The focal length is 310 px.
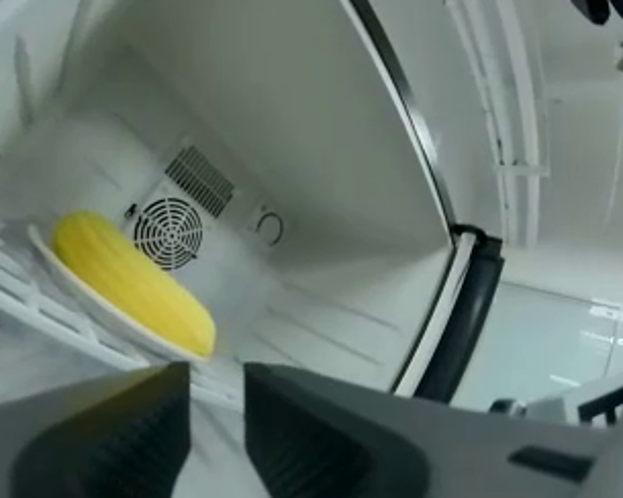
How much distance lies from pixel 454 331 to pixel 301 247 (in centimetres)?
21.7

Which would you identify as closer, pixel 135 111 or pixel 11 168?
pixel 11 168

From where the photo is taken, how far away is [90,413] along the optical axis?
5.7 cm

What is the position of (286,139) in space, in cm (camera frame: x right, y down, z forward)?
(-2.1, -10.6, 28.8)

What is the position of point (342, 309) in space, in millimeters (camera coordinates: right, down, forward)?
(35, 68, 355)

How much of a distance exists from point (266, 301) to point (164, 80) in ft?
0.982

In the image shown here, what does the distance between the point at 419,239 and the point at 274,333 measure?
0.200 metres

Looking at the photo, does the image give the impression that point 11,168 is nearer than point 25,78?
No

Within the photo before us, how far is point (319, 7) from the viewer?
0.505 ft

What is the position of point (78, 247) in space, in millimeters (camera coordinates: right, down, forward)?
(-149, 3, 162)

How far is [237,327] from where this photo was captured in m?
0.396

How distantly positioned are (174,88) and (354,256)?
28.0cm

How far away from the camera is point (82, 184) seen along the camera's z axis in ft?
0.730

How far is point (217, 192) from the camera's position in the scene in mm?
335

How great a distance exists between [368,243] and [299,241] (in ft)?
0.340

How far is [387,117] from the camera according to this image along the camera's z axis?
0.715 feet

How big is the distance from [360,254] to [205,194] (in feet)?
0.644

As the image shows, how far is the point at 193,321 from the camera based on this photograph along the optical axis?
0.574 feet

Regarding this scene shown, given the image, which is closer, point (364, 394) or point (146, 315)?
point (364, 394)

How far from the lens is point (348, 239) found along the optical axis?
0.398m

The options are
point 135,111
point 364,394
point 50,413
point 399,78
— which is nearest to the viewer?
point 50,413

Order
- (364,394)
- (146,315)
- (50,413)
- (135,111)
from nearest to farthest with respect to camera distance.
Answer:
(50,413), (364,394), (146,315), (135,111)

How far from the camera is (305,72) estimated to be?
0.673 ft
